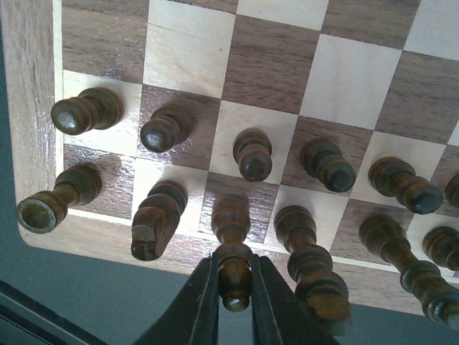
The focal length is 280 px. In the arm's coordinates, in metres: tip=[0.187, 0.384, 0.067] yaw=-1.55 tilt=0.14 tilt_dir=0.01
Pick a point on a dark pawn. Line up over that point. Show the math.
Dark pawn: pixel (392, 176)
Spot straight below the gripper: (234, 271)
Offset right in the image ≈ 0.060 m
Offset up in the image ≈ 0.027 m
Image right, in the arm's axes = (cos(yaw), sin(yaw)) = (cos(-1.55), sin(-1.55)) = (0.021, -1.000)
Image up, in the arm's axes = (-sin(yaw), cos(yaw)) = (1.000, 0.021)
Move = offset right × image right + offset up × image up = 0.060 × (0.021, -1.000) + 0.027 × (1.000, 0.021) = (0.028, -0.059) m
Goal = tip + move = (0.187, 0.384) + (0.028, -0.059) = (0.215, 0.325) m
Distance to move = √(0.028² + (-0.059)²) = 0.065 m
Lined up before the move (within 0.02 m)? 0.065 ≥ 0.02, so no
